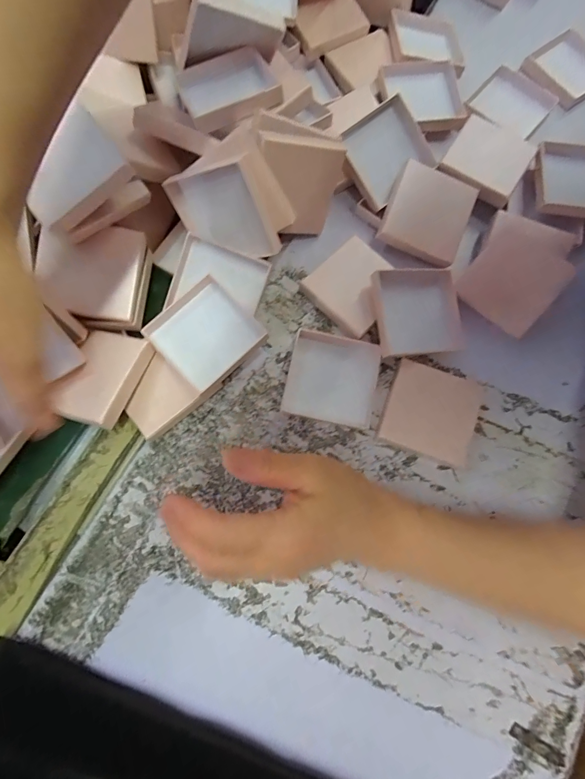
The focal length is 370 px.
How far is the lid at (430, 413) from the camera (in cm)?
31.9
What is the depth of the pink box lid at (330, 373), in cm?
32.5
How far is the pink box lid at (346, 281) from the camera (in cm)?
34.3
